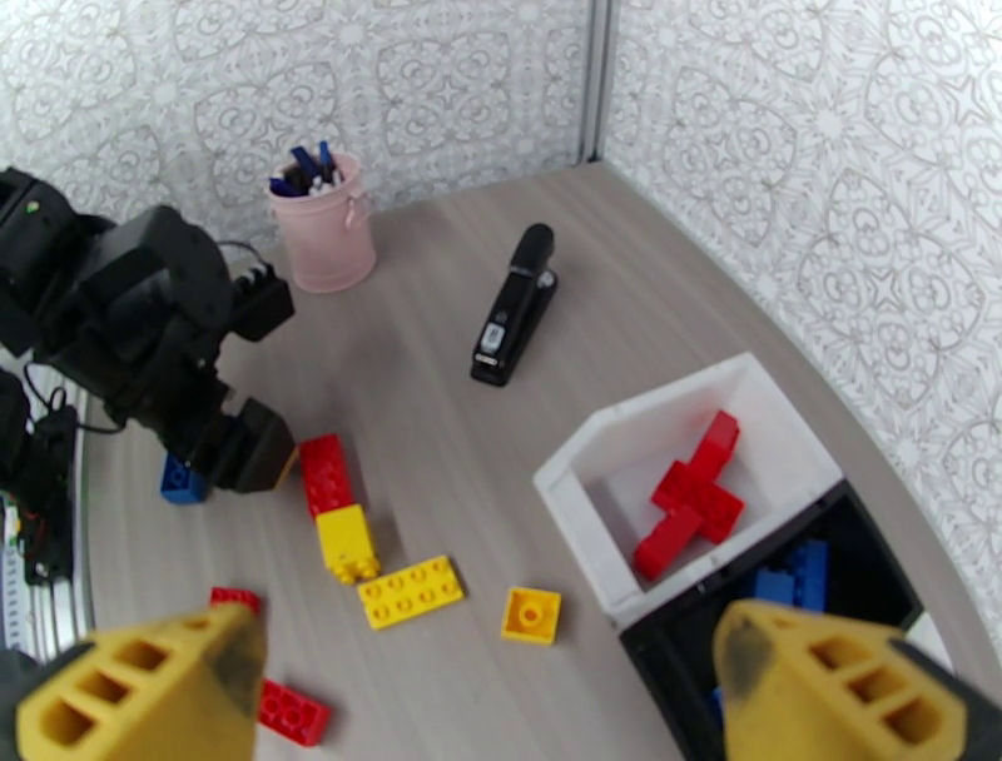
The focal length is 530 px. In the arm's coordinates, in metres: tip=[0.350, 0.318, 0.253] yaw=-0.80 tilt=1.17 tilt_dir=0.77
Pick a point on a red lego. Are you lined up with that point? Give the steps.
Red lego: at (287, 711)
Going straight down, the gripper lands at: (500, 715)
Offset right in the picture ≈ -0.131 m
Offset up in the picture ≈ -0.010 m
Picture right, in the arm's axes = (cos(yaw), sin(yaw)) = (cos(-0.80), sin(-0.80)) = (0.697, -0.717)
Picture up, in the arm's axes = (-sin(yaw), cos(yaw)) = (0.717, 0.697)
Move = offset right × picture right + offset up × picture up = -0.131 × (0.697, -0.717) + (-0.010) × (0.717, 0.697) = (-0.098, 0.087) m
New position = tip + move = (0.350, 0.318) + (-0.098, 0.087) = (0.252, 0.405) m
Length of the move = √((-0.098)² + 0.087²) = 0.131 m
Lined up (within 0.02 m)? 0.131 ≥ 0.02, so no
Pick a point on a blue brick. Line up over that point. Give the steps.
Blue brick: at (774, 585)
Going straight down, the gripper lands at: (500, 715)
Offset right in the picture ≈ 0.184 m
Offset up in the picture ≈ 0.064 m
Picture right, in the arm's axes = (cos(yaw), sin(yaw)) = (cos(-0.80), sin(-0.80)) = (0.697, -0.717)
Picture up, in the arm's axes = (-sin(yaw), cos(yaw)) = (0.717, 0.697)
Move = offset right × picture right + offset up × picture up = 0.184 × (0.697, -0.717) + 0.064 × (0.717, 0.697) = (0.174, -0.087) m
New position = tip + move = (0.350, 0.318) + (0.174, -0.087) = (0.524, 0.231) m
Length of the move = √(0.174² + (-0.087)²) = 0.195 m
Lined up before moving (within 0.02 m)? 0.195 ≥ 0.02, so no
